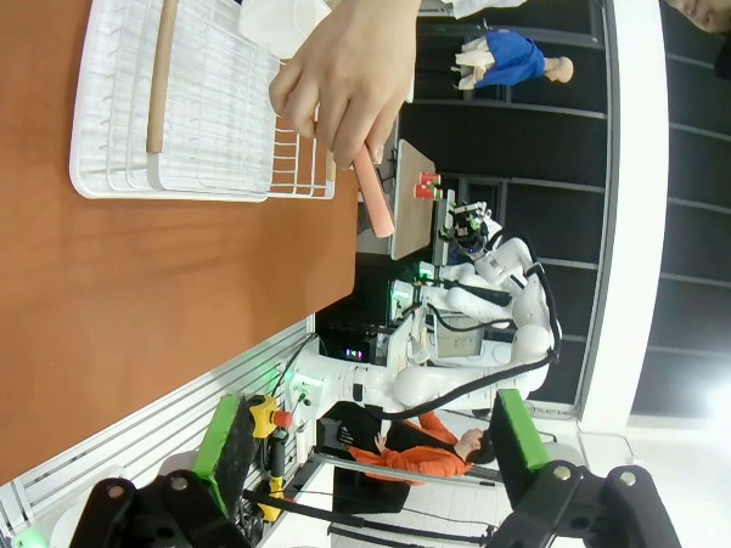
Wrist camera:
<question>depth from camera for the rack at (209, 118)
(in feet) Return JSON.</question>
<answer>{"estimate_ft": 1.9}</answer>
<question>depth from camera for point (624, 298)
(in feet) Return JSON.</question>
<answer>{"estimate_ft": 14.3}</answer>
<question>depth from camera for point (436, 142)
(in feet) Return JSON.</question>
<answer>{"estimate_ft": 15.9}</answer>
